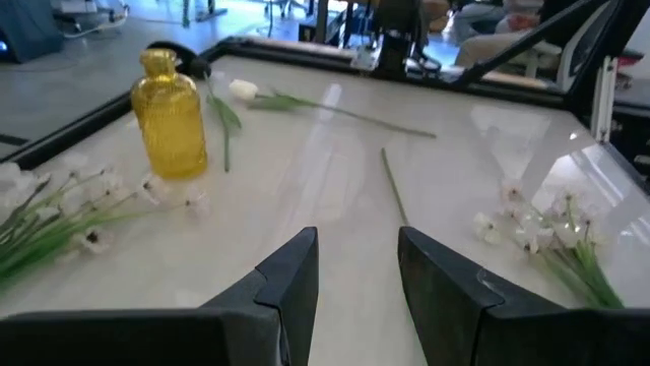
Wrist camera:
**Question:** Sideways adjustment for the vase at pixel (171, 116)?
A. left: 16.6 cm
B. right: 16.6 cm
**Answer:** A. left: 16.6 cm

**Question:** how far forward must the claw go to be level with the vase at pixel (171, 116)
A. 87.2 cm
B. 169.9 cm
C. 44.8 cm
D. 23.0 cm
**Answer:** D. 23.0 cm

